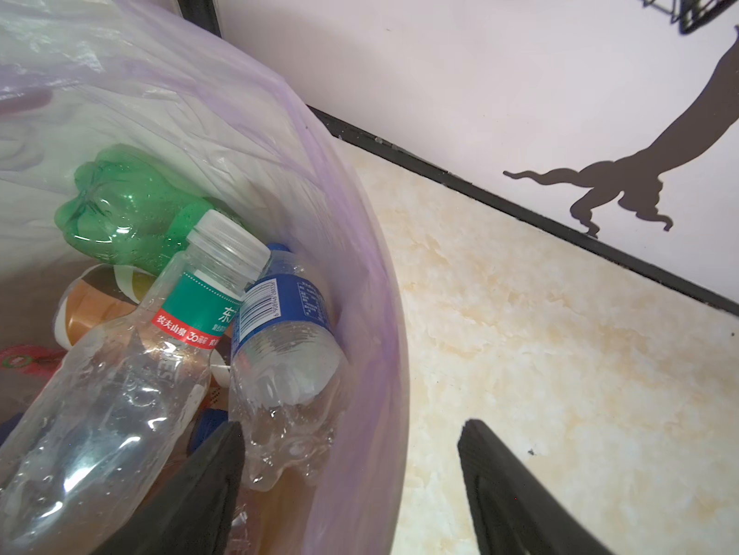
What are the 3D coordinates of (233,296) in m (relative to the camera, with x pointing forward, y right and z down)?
(0.149, -0.068, 0.008)

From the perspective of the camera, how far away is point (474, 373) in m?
0.418

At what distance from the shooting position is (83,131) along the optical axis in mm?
149

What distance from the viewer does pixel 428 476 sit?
37.7 cm

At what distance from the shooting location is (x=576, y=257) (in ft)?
1.630

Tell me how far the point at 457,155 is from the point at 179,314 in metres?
0.446

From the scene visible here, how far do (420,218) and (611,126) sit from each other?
0.788 ft

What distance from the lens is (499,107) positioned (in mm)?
395

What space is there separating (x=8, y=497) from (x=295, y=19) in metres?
0.454

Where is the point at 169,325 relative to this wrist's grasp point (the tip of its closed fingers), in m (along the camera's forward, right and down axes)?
(0.040, -0.085, -0.027)

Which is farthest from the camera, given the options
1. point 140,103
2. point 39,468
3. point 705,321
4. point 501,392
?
point 705,321

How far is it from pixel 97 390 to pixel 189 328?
0.040 metres

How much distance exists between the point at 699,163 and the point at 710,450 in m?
0.363

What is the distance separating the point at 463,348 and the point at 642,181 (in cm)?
31.7

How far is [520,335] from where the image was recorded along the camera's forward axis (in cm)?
44.5

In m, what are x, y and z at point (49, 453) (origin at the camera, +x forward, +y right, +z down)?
(0.112, -0.122, 0.062)

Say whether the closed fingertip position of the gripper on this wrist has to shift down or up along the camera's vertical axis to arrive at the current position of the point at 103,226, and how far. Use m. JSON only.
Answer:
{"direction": "up", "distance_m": 0.072}

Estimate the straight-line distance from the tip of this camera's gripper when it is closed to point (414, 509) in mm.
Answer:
340

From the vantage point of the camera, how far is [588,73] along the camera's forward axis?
334 millimetres

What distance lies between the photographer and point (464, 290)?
1.455ft

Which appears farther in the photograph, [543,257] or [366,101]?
[543,257]

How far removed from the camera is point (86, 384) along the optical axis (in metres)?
0.121

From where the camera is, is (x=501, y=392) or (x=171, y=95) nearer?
(x=171, y=95)

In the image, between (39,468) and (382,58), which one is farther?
(382,58)

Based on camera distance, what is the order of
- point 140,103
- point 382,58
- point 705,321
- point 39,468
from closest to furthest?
point 39,468 < point 140,103 < point 382,58 < point 705,321

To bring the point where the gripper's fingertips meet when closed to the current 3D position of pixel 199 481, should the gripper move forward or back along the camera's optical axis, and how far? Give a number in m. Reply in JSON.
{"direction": "back", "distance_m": 0.027}

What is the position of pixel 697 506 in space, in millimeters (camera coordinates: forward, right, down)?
(442, 421, 276)
